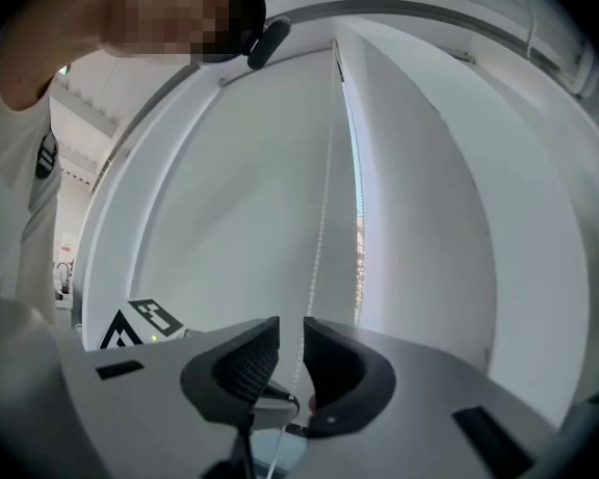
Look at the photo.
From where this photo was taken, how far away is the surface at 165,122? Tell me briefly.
Maybe 0.493 m.

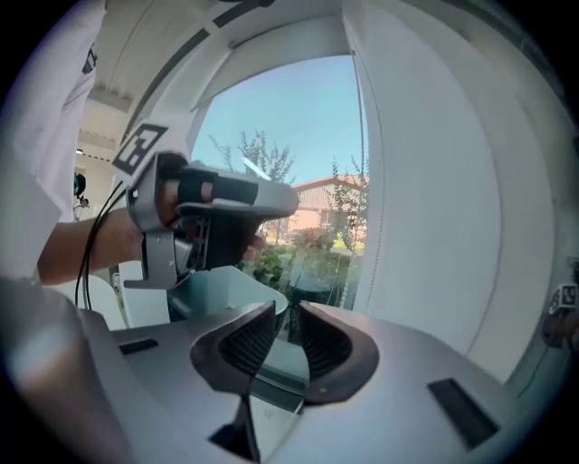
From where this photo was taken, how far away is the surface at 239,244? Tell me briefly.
Maybe 0.140 m.

